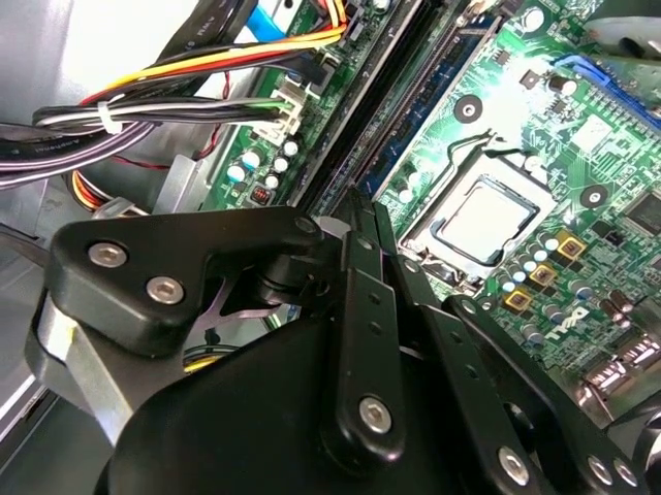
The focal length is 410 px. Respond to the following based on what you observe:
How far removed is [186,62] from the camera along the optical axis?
120mm

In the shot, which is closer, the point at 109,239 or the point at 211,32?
the point at 109,239

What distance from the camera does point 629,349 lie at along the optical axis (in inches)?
8.98

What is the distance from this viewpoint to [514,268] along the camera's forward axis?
0.668 ft

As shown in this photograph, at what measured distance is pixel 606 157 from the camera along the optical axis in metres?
0.18

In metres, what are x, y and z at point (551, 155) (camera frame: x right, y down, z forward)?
(0.099, -0.040, 0.180)

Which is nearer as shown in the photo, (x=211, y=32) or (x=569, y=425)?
(x=569, y=425)

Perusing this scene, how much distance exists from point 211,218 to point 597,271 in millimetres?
200

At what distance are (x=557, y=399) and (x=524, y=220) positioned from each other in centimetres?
11.2

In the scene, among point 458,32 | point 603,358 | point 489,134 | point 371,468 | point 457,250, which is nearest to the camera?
point 371,468

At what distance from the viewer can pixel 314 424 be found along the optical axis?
6.7cm

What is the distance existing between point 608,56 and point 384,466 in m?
0.15

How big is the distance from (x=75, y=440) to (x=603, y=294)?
284 mm

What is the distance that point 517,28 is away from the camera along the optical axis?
0.16m

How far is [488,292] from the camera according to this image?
217 millimetres

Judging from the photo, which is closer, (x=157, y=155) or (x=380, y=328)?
(x=380, y=328)

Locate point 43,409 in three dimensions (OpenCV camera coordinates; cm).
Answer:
(-13.4, 7.8, 19.0)

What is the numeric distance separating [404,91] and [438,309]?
0.329 feet

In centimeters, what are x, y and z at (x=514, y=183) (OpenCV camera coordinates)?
(8.3, -2.7, 18.3)

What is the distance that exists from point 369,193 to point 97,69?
0.455ft

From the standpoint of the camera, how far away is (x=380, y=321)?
8.9 cm

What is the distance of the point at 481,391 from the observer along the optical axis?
8.3 cm

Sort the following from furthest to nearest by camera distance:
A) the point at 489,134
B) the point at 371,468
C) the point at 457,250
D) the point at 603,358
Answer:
the point at 603,358 → the point at 457,250 → the point at 489,134 → the point at 371,468
